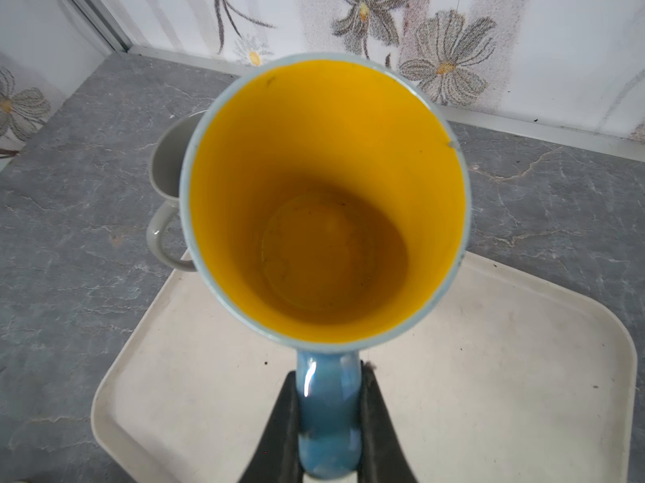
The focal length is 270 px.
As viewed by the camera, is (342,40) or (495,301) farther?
(342,40)

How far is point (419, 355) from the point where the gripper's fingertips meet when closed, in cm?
15.8

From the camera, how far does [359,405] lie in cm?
7.4

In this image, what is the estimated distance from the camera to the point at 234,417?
23.7 centimetres

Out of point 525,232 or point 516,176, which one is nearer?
point 525,232

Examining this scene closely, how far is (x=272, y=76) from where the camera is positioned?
7.6cm

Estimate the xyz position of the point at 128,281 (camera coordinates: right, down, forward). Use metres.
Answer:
(-0.215, 0.042, 0.310)

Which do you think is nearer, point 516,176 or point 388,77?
point 388,77

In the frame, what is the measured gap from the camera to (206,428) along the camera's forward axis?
239 millimetres

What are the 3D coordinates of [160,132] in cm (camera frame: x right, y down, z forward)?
(-23.2, -14.7, 39.2)

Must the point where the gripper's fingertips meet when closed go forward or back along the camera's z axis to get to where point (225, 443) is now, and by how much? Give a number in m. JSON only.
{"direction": "forward", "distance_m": 0.136}

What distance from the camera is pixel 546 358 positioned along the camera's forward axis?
20.9 cm

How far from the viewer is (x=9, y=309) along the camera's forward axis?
1.075 ft

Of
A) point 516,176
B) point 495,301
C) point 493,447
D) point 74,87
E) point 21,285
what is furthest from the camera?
point 74,87

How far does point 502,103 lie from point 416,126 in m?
0.317

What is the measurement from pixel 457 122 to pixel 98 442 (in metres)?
0.451

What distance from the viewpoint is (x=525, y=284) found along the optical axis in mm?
228

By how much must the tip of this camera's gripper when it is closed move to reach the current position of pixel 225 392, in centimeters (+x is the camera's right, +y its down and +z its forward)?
(-8.6, 7.6, 15.0)

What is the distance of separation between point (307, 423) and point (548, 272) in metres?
0.257

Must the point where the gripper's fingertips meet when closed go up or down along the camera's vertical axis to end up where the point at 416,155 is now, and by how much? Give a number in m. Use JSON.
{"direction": "up", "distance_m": 0.074}

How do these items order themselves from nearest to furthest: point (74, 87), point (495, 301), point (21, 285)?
1. point (495, 301)
2. point (21, 285)
3. point (74, 87)

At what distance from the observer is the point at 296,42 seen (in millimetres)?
368

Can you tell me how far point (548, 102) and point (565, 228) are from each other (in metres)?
0.142

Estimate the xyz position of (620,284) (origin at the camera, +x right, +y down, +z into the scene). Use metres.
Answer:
(0.245, 0.033, 0.219)

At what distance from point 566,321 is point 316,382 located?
0.795ft

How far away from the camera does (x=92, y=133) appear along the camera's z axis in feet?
1.376

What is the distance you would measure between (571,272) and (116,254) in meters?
0.465
